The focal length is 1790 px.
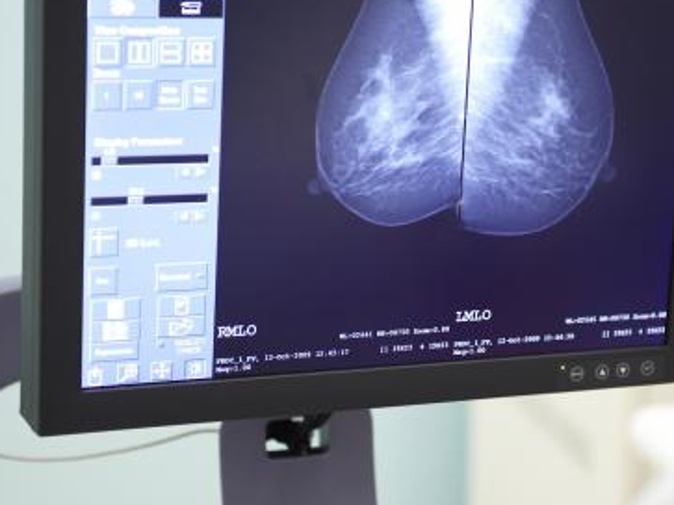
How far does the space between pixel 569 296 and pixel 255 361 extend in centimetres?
19

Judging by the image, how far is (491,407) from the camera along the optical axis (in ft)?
8.01

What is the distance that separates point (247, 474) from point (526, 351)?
18cm

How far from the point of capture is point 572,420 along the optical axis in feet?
7.18

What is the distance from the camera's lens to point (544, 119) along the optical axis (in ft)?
3.27

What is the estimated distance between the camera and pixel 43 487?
2.47 m

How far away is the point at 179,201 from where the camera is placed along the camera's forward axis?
946mm

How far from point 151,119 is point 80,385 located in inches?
5.7

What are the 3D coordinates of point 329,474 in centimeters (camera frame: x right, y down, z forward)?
(0, 13, 109)

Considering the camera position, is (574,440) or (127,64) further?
(574,440)

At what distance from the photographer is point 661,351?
1058mm

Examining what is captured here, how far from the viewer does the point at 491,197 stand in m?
1.00

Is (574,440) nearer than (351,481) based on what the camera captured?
No

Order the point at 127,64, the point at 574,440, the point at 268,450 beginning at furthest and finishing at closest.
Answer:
the point at 574,440
the point at 268,450
the point at 127,64

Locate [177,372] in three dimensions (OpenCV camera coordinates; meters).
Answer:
(-0.09, 0.06, 0.97)

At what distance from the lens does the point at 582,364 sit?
104 centimetres

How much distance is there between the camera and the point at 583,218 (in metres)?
1.02

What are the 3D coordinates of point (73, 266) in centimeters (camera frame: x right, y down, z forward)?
(-13, 1, 93)

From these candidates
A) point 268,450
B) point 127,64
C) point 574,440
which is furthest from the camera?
point 574,440

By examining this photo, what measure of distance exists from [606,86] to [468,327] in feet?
0.52

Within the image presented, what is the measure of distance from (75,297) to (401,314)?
18 centimetres

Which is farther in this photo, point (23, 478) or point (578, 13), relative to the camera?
point (23, 478)

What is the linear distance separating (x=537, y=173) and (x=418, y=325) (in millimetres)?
109
